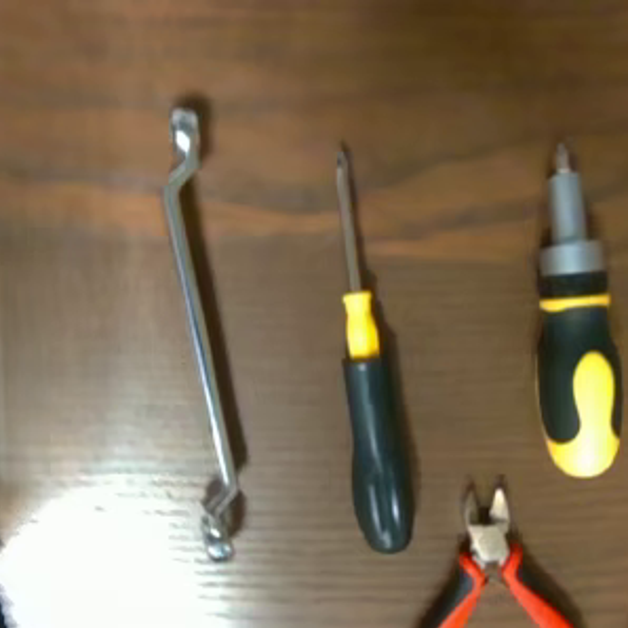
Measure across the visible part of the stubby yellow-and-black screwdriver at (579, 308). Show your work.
True span: about 10.8 cm
Opposite edges: (579, 178), (579, 475)
Apparent span = 475 - 178 = 297 px
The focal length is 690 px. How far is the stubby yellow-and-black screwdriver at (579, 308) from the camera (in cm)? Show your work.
Depth = focal length * true span / apparent span = 690 * 10.8 / 297 = 25.1 cm
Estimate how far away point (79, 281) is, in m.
0.25
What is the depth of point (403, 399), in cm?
26.8
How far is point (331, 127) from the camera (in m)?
0.25
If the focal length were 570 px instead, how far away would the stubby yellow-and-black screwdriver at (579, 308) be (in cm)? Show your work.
Depth = focal length * true span / apparent span = 570 * 10.8 / 297 = 20.7 cm
